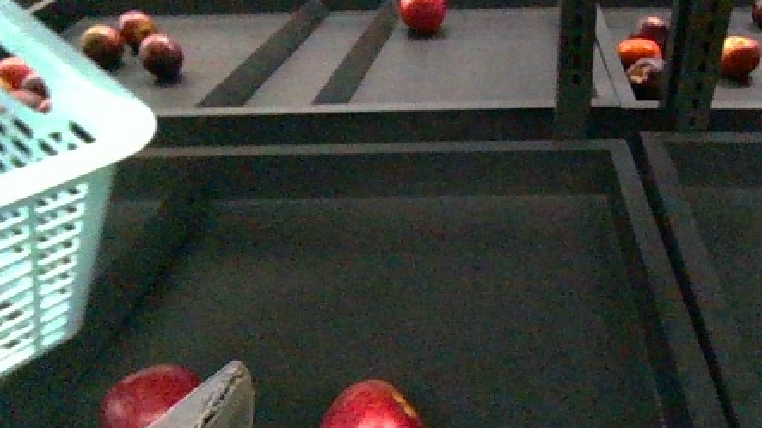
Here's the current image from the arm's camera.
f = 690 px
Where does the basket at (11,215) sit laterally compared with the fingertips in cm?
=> Best guess: 27.6 centimetres left.
